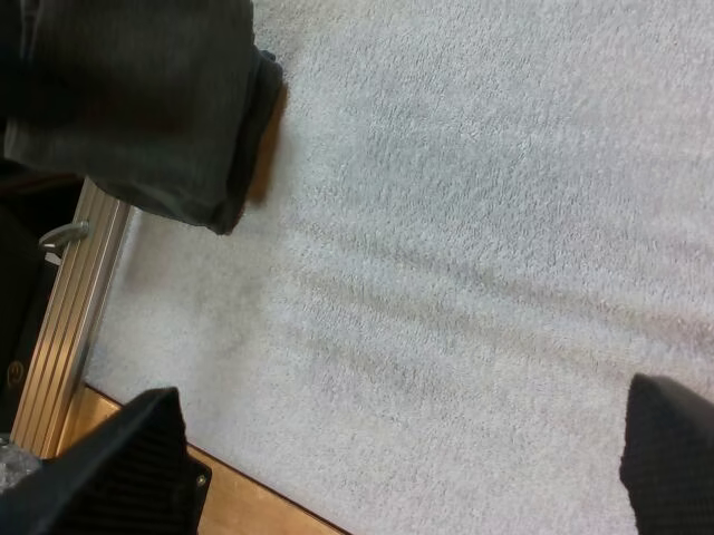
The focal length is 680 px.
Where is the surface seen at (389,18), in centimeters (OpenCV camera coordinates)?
(1.8, -18.6, 48.8)

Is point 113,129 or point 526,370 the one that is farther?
point 113,129

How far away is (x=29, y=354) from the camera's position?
3.863 feet

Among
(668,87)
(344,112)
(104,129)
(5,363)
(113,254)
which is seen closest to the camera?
(668,87)

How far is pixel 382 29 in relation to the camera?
0.49 metres

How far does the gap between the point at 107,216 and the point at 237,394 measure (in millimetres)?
251

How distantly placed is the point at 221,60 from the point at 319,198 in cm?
11.5

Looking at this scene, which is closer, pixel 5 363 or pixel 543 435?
pixel 543 435

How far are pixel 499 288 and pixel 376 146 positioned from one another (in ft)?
0.47

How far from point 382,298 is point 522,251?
10.0cm

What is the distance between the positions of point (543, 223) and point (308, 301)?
17.8cm

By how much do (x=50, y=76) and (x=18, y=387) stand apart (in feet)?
3.14

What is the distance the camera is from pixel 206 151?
0.46 m

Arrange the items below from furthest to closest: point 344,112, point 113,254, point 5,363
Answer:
point 5,363 > point 113,254 > point 344,112

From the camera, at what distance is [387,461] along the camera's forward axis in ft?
1.36

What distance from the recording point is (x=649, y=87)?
36.1 cm

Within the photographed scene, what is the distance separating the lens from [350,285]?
459mm

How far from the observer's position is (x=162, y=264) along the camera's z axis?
0.60 metres

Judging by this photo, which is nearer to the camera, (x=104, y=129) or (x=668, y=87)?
(x=668, y=87)

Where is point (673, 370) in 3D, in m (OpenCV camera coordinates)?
(0.146, 0.044, 0.325)

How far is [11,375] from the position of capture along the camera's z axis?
1201 mm

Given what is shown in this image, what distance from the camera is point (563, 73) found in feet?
1.29

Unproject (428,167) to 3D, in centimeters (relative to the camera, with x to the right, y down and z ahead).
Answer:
(4.1, -7.1, 43.8)
